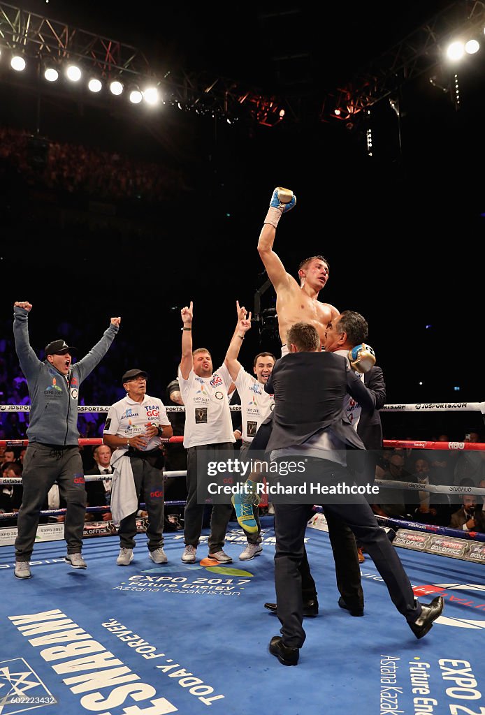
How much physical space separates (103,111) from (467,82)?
5.68 meters

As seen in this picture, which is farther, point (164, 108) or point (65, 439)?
point (164, 108)

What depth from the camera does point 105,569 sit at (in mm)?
3402

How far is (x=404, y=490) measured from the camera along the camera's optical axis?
5.31m

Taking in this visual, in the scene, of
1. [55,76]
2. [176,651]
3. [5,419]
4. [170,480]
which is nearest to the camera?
[176,651]

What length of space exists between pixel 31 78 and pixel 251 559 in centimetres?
629

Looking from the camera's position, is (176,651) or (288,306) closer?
(176,651)

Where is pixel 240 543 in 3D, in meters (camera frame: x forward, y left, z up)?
(4.16, 0.02, -1.48)

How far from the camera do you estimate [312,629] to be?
2305mm

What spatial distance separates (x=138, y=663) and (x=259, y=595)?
1.03 meters

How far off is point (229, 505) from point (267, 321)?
3.72 metres

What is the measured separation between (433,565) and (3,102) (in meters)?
8.55

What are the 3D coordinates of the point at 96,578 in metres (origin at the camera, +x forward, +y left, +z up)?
(3.18, 0.88, -1.34)

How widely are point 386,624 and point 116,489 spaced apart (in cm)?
201

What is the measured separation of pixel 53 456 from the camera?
136 inches

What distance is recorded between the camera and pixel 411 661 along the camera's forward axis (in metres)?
1.94

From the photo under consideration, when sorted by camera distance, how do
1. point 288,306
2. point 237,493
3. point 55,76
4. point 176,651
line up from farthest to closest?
1. point 55,76
2. point 237,493
3. point 288,306
4. point 176,651

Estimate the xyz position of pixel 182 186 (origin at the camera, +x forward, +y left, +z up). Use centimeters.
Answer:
(991, 113, 325)

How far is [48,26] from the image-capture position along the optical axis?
19.9ft

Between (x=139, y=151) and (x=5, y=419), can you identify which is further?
(x=139, y=151)

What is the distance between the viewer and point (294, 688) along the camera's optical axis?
5.70 feet

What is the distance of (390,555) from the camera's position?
208 cm

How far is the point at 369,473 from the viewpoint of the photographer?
3.50 metres
